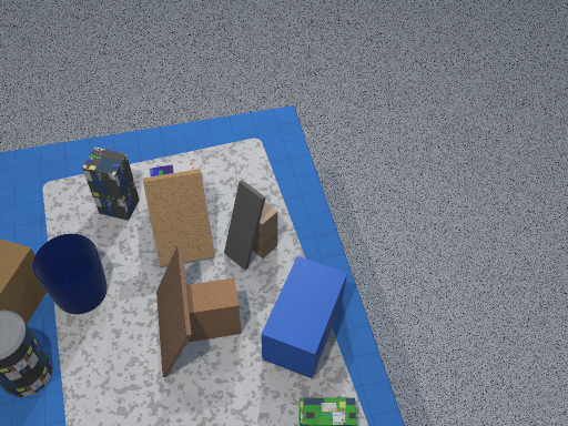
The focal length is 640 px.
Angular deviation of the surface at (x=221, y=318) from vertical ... 0 deg
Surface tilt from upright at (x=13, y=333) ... 89 deg
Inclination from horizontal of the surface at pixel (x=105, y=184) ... 90 deg
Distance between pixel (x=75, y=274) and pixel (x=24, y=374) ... 18.4cm
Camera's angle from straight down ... 36 deg
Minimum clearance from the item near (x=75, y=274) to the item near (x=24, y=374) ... 5.9cm
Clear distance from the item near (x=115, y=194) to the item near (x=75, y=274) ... 9.2cm
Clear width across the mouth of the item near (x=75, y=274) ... 8.1cm
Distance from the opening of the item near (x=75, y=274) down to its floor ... 8.0cm
